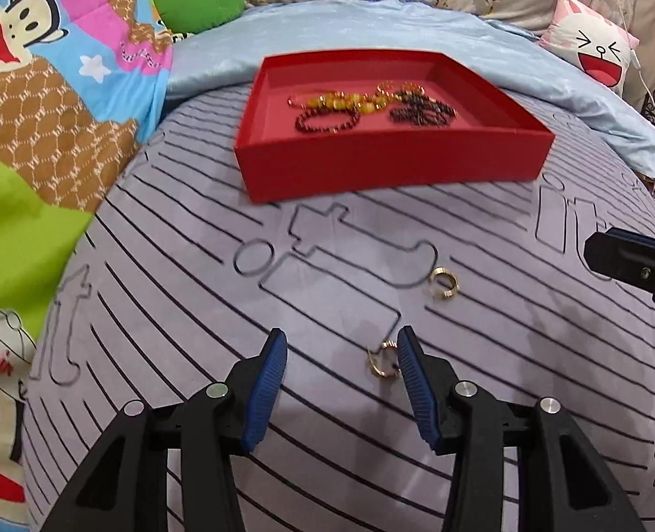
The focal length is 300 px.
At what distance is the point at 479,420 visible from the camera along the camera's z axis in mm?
61

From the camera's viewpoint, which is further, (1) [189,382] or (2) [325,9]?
(2) [325,9]

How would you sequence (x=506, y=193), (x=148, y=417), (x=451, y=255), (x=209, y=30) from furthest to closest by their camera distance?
(x=209, y=30) > (x=506, y=193) > (x=451, y=255) > (x=148, y=417)

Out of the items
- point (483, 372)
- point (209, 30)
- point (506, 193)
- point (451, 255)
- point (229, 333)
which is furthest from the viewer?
point (209, 30)

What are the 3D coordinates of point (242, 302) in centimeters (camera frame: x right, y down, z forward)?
(-4.7, 2.0, 15.7)

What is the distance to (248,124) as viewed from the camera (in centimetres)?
19.7

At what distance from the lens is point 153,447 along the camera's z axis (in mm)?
60

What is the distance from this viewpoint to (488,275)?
0.515ft

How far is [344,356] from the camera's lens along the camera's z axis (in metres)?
0.138

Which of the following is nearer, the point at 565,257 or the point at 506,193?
the point at 565,257

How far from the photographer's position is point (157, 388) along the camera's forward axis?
0.419 feet

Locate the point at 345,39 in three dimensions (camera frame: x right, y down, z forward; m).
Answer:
(0.026, -0.378, 0.386)

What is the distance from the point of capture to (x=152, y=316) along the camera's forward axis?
0.152 meters

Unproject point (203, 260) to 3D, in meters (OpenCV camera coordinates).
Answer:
(-0.078, -0.003, 0.174)

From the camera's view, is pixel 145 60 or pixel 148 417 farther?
pixel 145 60

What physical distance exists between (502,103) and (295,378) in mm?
293

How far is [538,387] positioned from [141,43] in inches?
28.51

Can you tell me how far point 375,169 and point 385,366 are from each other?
123mm

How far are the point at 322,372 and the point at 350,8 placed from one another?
101.4 cm

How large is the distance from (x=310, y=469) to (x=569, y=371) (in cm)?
14.7

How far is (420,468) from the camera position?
0.103m

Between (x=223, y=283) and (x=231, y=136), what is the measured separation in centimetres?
17.4

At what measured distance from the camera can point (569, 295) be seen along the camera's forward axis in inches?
5.65
